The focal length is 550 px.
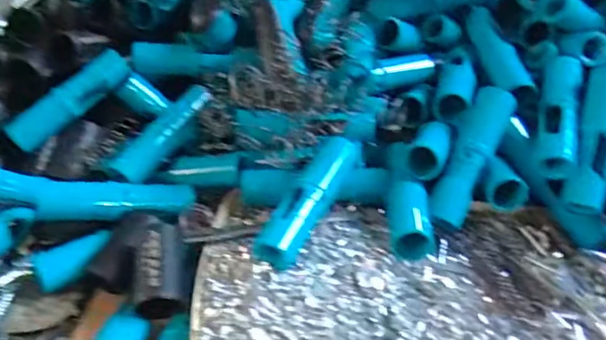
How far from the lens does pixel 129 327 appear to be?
38.0 cm

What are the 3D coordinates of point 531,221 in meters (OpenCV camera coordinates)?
(0.194, 0.044, 0.473)

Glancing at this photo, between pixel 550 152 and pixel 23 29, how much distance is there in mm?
487

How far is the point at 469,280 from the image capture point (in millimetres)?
402

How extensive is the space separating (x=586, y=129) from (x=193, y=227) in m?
0.32

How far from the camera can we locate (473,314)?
37.4 centimetres

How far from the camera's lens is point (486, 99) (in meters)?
0.47

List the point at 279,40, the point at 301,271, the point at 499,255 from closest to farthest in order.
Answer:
the point at 301,271, the point at 499,255, the point at 279,40

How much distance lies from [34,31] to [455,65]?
40.7cm

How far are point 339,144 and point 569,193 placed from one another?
0.616 ft

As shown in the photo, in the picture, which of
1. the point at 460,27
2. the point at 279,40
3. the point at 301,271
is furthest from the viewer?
the point at 460,27

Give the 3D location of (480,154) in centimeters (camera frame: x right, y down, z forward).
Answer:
(14.0, -1.2, 44.0)

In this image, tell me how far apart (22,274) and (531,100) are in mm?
447

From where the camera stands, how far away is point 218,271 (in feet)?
1.28

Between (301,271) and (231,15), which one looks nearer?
(301,271)

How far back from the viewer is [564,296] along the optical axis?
0.40m

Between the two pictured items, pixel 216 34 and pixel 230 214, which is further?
pixel 216 34

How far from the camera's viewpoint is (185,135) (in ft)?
1.67

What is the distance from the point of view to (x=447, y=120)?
47.6 cm

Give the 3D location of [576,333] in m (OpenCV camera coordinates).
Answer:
(0.183, 0.109, 0.374)

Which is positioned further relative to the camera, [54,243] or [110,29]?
[110,29]

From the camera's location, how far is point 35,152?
505 millimetres
